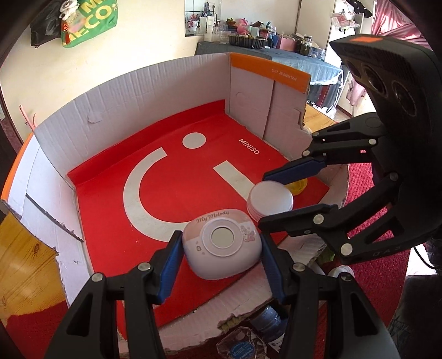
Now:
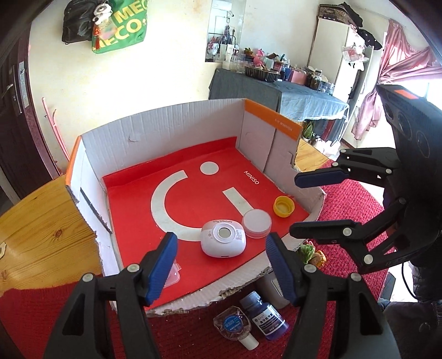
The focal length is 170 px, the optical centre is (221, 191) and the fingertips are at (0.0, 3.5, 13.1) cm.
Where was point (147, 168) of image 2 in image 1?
[117, 152]
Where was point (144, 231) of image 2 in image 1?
[117, 233]
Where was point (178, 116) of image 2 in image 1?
[145, 81]
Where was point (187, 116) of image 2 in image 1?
[157, 80]
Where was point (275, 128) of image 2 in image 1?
[273, 81]
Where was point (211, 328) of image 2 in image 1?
[215, 355]
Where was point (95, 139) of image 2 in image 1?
[48, 130]
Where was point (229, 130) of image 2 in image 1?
[214, 92]
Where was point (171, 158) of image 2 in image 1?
[144, 135]
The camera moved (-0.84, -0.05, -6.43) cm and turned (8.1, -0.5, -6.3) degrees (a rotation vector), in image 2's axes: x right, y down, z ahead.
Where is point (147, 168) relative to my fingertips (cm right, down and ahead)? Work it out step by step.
Match in image 1: (117, 152)
Lens distortion: too large to triangulate
Estimated depth ≈ 26.3 cm
Right of the camera ≈ -12.3 cm
Down from the camera ≈ -3.8 cm
From the fingertips = (right, down, depth) - fingertips = (-12.3, -3.8, 26.3) - (0.0, 3.5, 13.1) = (-12.3, -7.3, 13.2) cm
Would closing now pinch that exact spot? no
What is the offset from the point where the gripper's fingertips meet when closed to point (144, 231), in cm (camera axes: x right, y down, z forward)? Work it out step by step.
Match in image 1: (117, 233)
Lens distortion: too large to triangulate
Estimated depth ≈ 20.4 cm
Right of the camera ≈ -10.2 cm
Down from the camera ≈ 5.2 cm
From the fingertips = (right, down, depth) - fingertips = (-10.2, 5.2, 20.4) - (0.0, 3.5, 13.1) = (-10.2, 1.7, 7.3) cm
Would closing now pinch that exact spot? no
